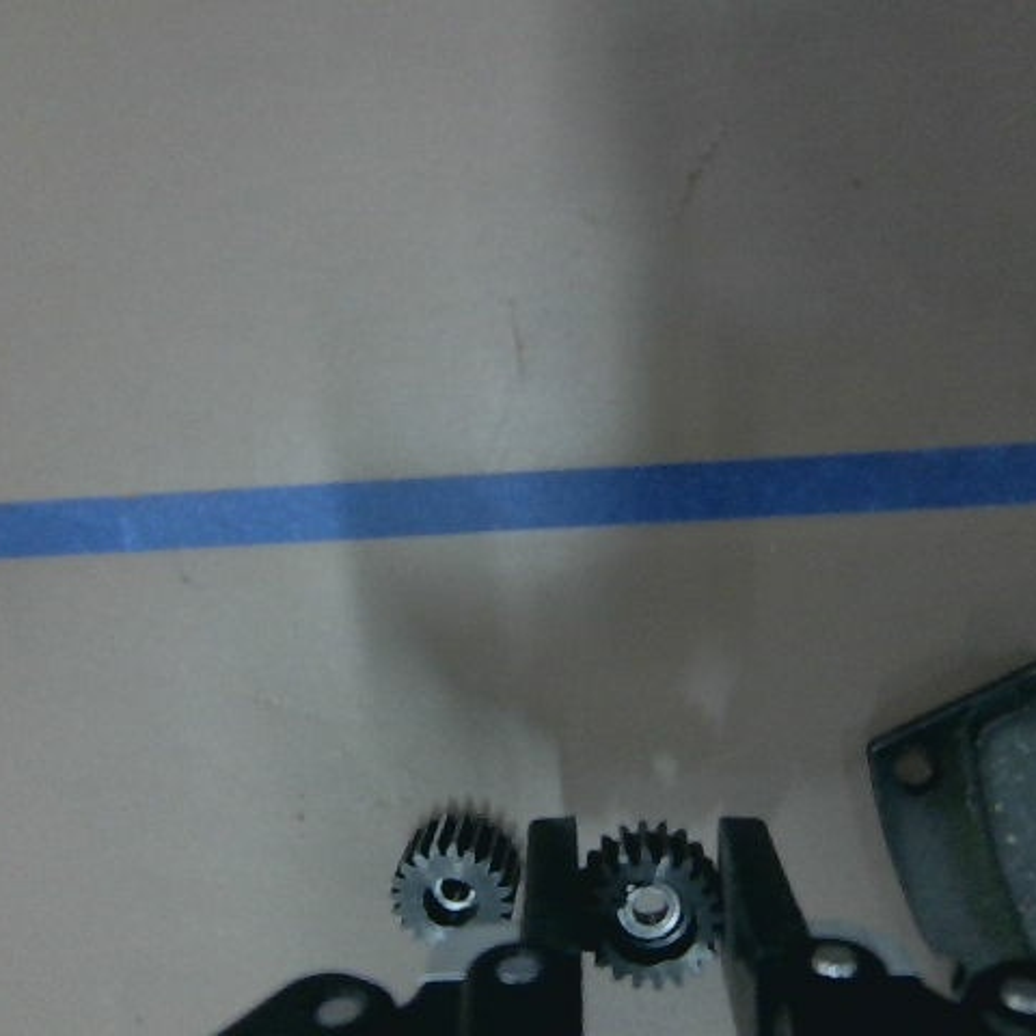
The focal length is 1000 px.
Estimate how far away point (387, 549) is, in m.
0.170
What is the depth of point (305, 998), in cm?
10.7
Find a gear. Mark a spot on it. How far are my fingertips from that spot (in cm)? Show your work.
Where the fingertips would meet: at (646, 881), depth ≈ 16.0 cm
Gear: at (652, 879), depth ≈ 14.2 cm
Ahead = object depth − fingertip depth = 14.2 − 16.0 = -1.8 cm
Right of the fingertips ≈ -0.1 cm
Down from the fingertips ≈ -0.7 cm
Straight-line distance = √(ahead² + right² + down²) = √((-1.8)² + (-0.1)² + (-0.7)²) = 1.9 cm
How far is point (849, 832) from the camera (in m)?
0.176
